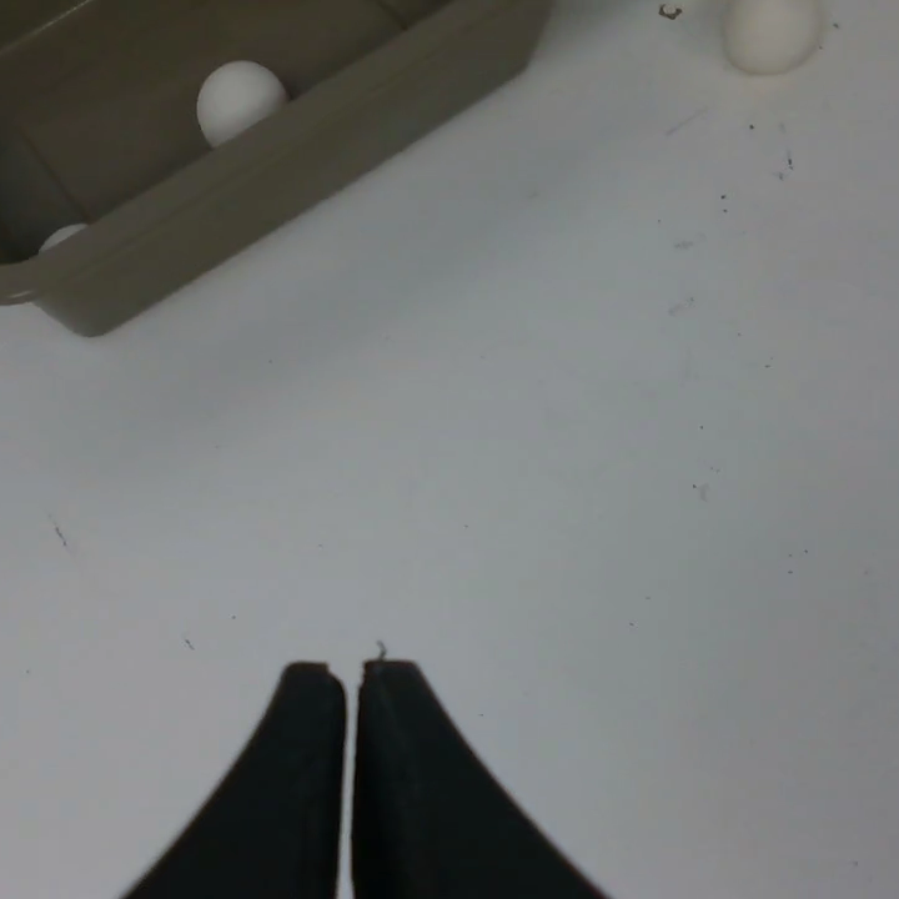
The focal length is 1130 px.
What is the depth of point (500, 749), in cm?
38.9
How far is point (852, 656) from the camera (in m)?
0.393
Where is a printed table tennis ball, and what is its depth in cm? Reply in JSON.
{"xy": [244, 98], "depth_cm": 45.0}
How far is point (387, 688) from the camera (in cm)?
10.7
